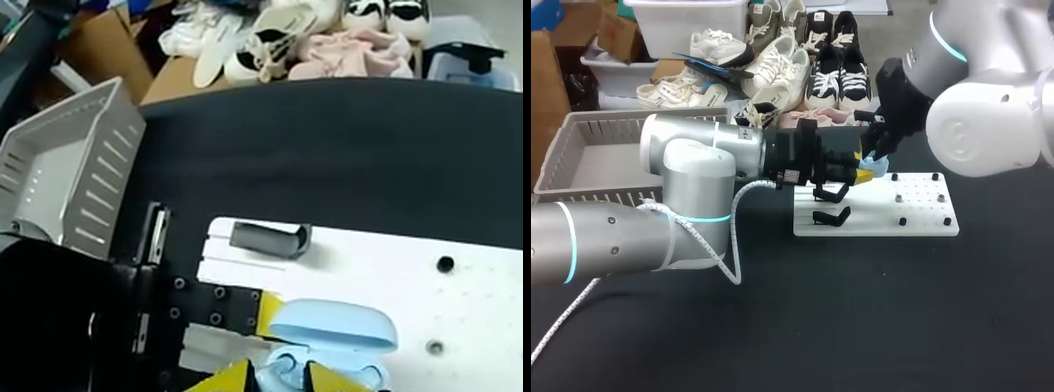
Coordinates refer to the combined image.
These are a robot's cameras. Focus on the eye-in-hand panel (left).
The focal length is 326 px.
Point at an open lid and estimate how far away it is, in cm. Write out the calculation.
Location: (333, 325)
Edges: (274, 319), (395, 330)
Span in pixels = √((395 - 274)² + (330 - 319)²) = 121 px
Physical span ≈ 4.3 cm
Distance from the camera = focal length × physical span / span in pixels = 326 × 4.3 / 121 = 11.6 cm
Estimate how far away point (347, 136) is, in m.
0.285
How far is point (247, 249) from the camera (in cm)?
25.3
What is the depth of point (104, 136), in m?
0.307
